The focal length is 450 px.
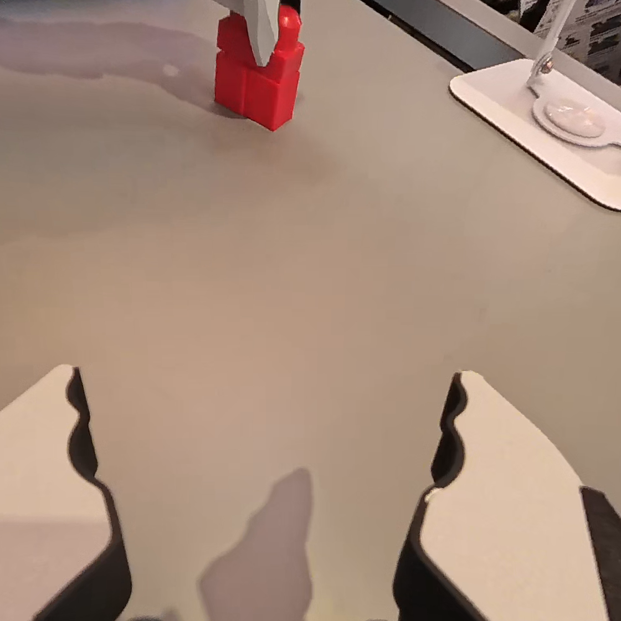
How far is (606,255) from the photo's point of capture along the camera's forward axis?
41.0cm

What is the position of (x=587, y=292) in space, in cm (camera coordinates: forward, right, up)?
(37.4, 20.7, 0.7)

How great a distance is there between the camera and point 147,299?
0.279m

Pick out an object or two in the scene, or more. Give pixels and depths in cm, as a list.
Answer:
- table (252,265): 31.8 cm

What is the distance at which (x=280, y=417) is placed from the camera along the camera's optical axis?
0.246 metres

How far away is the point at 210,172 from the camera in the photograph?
370mm

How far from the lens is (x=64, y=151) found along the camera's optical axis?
1.150 ft

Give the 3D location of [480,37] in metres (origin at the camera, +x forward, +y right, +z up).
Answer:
(0.641, 0.198, 0.317)

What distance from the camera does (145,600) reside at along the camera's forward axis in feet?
0.559

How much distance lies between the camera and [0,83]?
38.6cm

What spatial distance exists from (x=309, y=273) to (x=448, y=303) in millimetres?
101

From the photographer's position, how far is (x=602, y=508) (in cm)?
7.9
